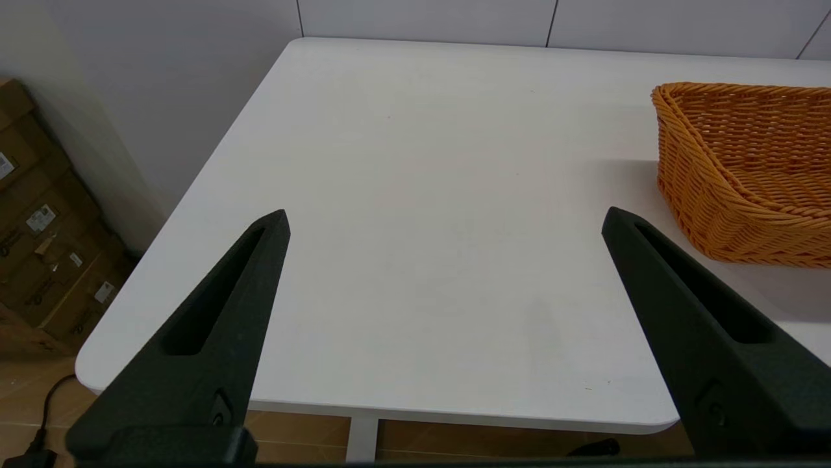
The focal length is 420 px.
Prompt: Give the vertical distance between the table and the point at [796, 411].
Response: It's 0.212 meters up.

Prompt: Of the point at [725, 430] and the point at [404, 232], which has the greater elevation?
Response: It's the point at [725, 430].

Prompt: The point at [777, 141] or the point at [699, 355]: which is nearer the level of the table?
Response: The point at [777, 141] is lower.

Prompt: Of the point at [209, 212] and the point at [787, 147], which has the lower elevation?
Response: It's the point at [209, 212].

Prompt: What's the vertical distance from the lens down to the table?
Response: The camera is at 0.272 meters.

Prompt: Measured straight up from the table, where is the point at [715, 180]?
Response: It's 0.090 meters up.

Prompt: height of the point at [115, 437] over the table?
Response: Its height is 0.209 meters.

